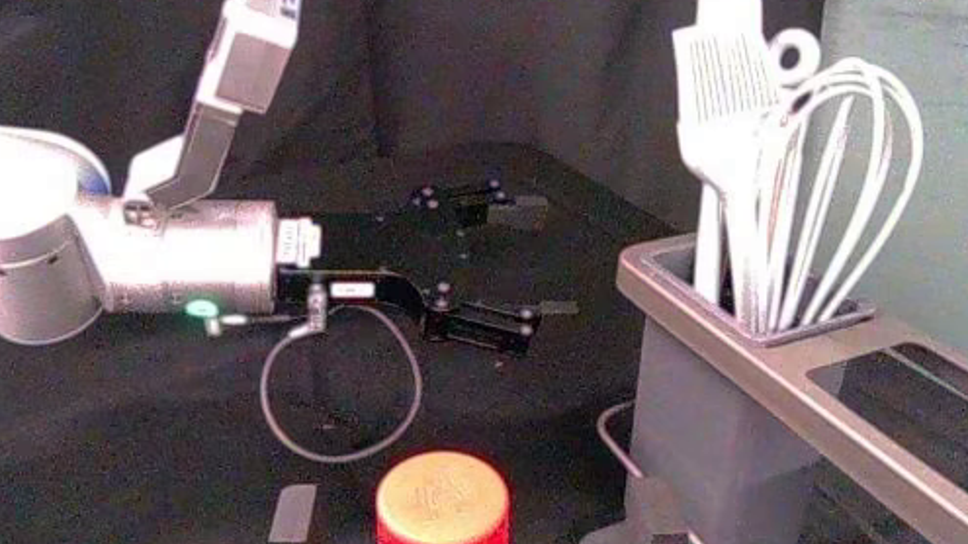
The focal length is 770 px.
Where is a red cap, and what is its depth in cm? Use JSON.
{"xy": [442, 505], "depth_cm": 16.6}
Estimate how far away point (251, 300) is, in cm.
38.0
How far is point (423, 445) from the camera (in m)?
0.432
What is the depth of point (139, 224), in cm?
35.7
